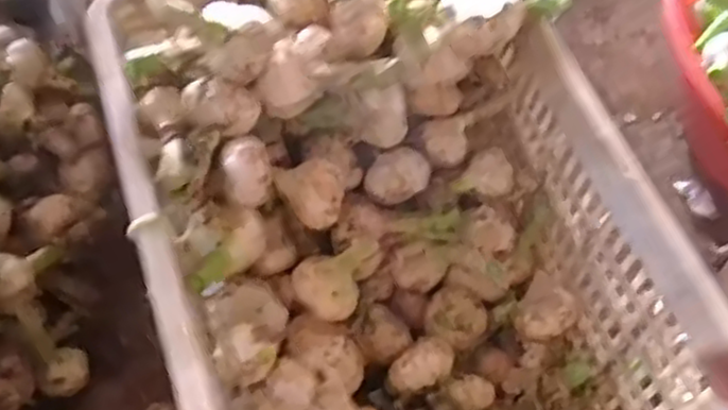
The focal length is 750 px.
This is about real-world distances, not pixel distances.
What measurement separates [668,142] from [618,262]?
1.294 feet

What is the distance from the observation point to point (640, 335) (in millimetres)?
564

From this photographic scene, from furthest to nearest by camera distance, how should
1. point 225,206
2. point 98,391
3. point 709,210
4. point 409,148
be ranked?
point 709,210, point 98,391, point 409,148, point 225,206

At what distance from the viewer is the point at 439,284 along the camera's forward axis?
26.58 inches

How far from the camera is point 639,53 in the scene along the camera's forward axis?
98.7 cm

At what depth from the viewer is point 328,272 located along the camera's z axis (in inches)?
23.04

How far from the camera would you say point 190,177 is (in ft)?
1.764

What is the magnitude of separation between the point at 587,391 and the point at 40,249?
20.32 inches

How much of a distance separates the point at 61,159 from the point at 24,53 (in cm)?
12.3

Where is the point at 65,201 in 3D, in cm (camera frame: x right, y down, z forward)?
(-28.2, -0.1, 73.9)

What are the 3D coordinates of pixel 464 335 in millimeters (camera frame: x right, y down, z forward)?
(87, 113, 635)

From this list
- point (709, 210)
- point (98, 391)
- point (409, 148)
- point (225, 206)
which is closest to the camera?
point (225, 206)

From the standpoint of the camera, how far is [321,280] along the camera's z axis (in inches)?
22.96

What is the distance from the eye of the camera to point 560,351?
65.5cm

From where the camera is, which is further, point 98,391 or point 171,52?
point 98,391

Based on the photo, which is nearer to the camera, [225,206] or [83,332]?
[225,206]

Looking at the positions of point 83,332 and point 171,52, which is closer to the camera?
point 171,52

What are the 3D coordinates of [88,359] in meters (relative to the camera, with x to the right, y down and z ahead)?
(-0.262, 0.150, 0.726)

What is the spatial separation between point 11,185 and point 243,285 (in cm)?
33.3

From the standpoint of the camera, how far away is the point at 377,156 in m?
0.632

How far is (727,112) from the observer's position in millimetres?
699

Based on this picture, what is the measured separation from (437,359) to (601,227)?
6.66 inches

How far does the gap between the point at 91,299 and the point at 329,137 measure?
0.328 m
